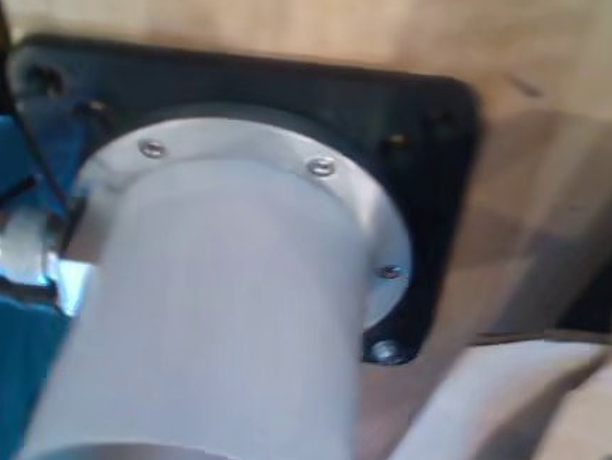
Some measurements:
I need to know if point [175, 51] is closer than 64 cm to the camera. yep
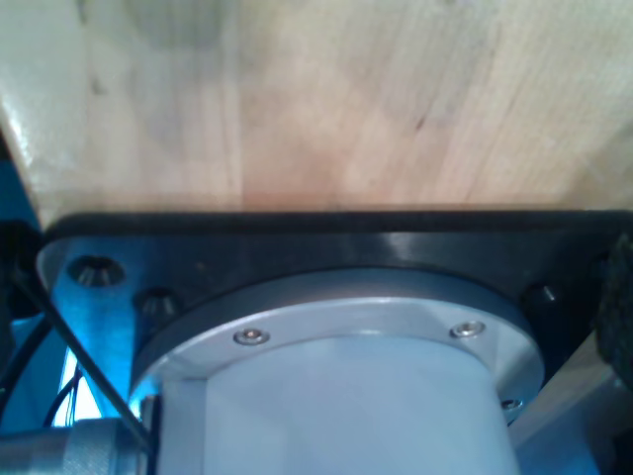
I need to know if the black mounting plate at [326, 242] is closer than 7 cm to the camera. nope
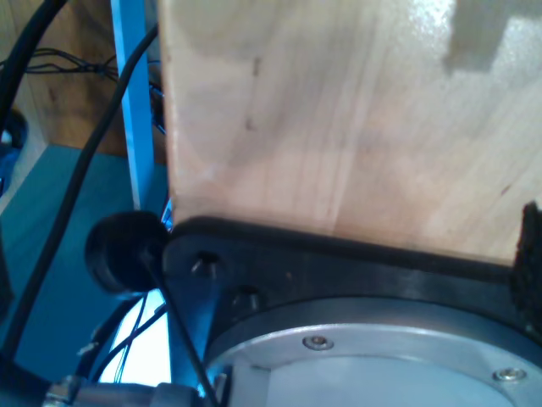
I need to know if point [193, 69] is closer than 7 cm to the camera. nope
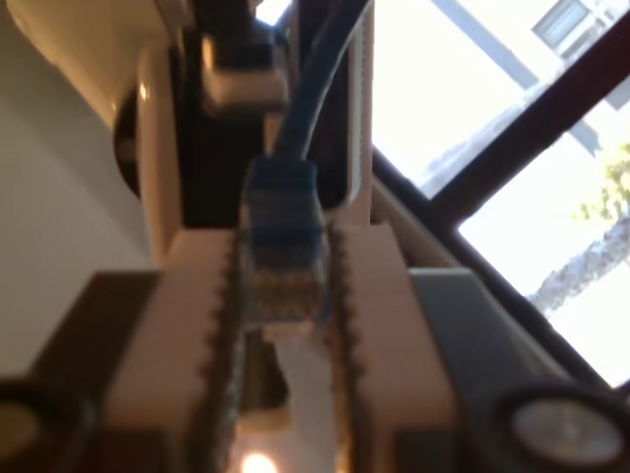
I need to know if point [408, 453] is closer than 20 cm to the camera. yep
